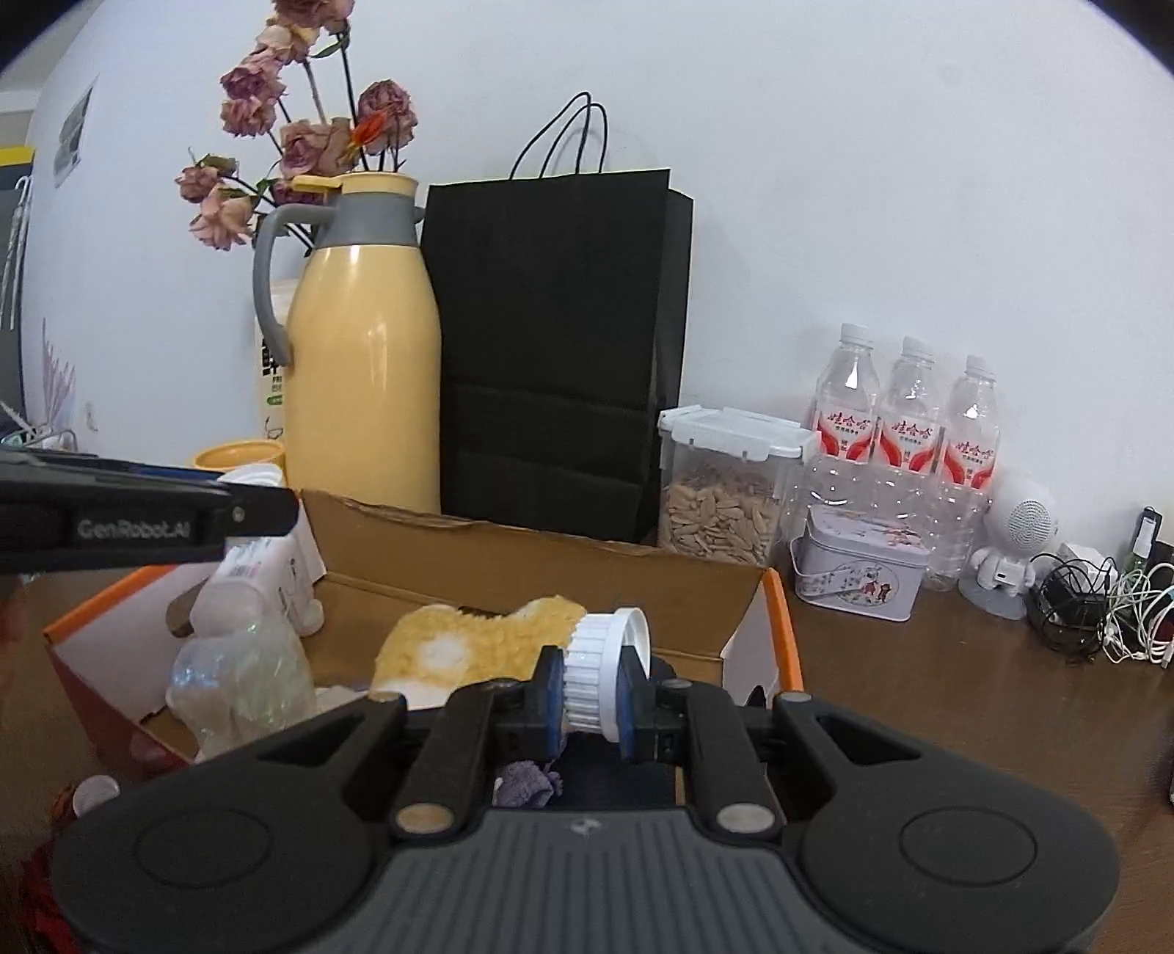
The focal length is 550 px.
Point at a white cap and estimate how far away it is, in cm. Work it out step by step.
Location: (601, 634)
Endpoints: (606, 613), (606, 737)
Apparent size = 737 - 613 = 124 px
Actual size ≈ 2.9 cm
Depth = focal length · actual size / apparent size = 550 · 2.9 / 124 = 12.9 cm
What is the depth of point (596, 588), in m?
0.33
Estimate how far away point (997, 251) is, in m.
0.36
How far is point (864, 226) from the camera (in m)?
0.41
